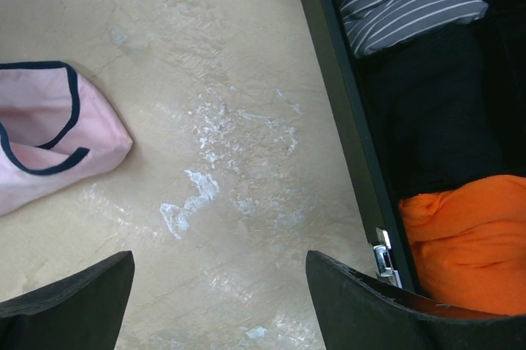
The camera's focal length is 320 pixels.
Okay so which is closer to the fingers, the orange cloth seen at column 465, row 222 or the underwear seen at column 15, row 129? The orange cloth is the closer one.
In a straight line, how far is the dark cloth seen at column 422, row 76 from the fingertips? That's about 150 mm.
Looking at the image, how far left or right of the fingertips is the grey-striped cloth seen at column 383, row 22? Should be 96 mm right.
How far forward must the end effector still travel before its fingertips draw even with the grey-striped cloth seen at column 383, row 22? Roughly 109 mm ahead of the tips.
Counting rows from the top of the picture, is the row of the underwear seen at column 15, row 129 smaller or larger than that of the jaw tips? The row number is smaller for the underwear seen at column 15, row 129.
